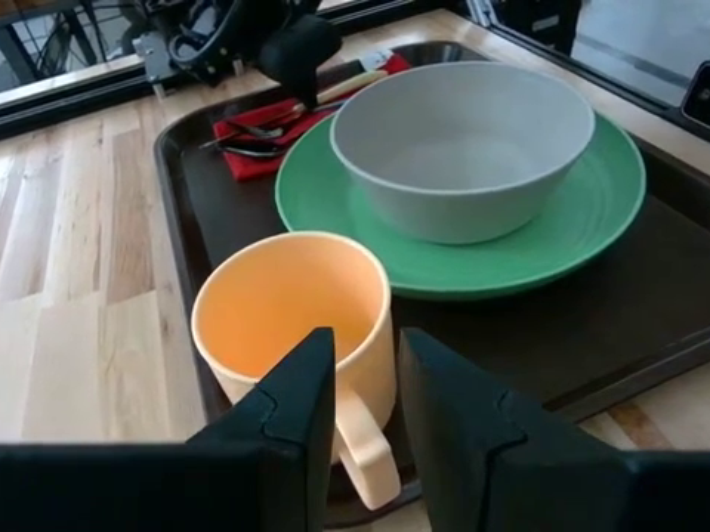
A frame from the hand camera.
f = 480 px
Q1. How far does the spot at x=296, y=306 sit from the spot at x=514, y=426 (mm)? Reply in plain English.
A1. My estimate is 200 mm.

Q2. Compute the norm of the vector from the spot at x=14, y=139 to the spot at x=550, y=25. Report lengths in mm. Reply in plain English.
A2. They're about 790 mm apart.

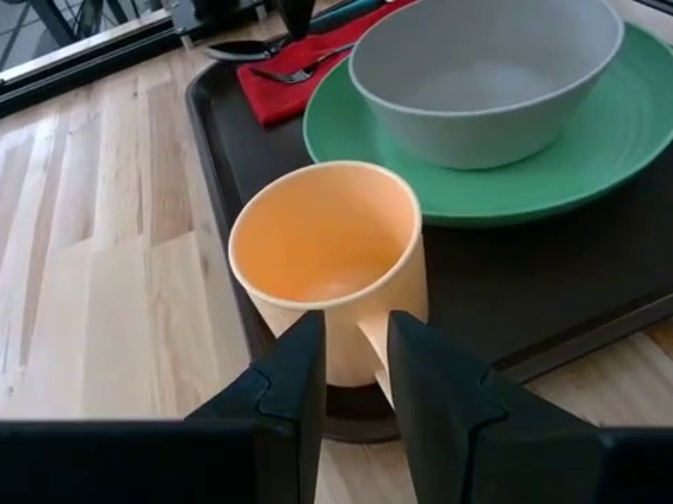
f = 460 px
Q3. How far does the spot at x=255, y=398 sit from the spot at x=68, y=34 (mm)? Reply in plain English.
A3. My estimate is 1830 mm.

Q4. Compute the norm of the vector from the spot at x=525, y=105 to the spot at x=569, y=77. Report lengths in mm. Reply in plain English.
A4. They're about 117 mm apart.

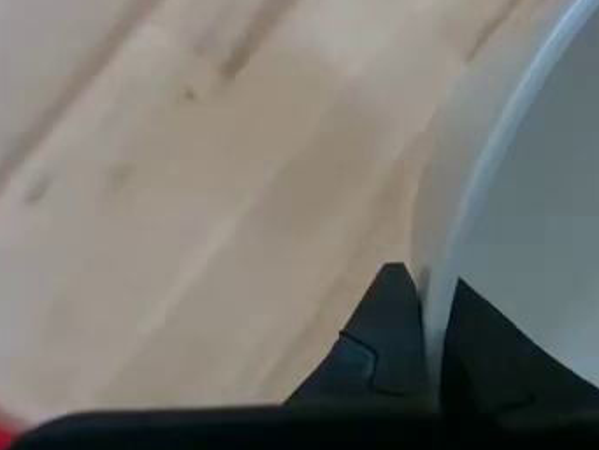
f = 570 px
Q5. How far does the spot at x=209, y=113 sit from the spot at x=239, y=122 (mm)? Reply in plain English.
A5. My estimate is 14 mm.

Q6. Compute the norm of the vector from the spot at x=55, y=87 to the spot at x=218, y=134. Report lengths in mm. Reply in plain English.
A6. They're about 69 mm apart.

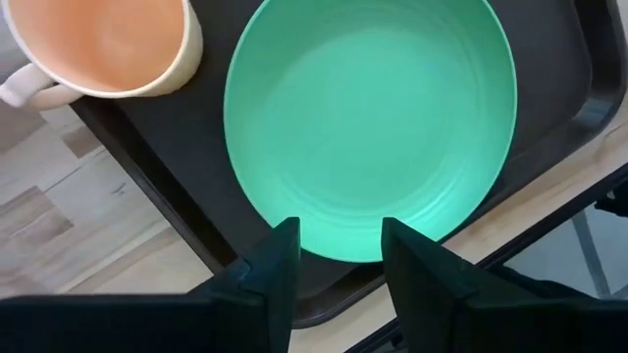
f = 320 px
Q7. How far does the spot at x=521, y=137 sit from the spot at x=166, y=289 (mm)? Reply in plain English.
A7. My estimate is 397 mm.

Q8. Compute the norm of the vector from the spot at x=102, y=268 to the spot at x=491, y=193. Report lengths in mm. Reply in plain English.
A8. They're about 384 mm apart.

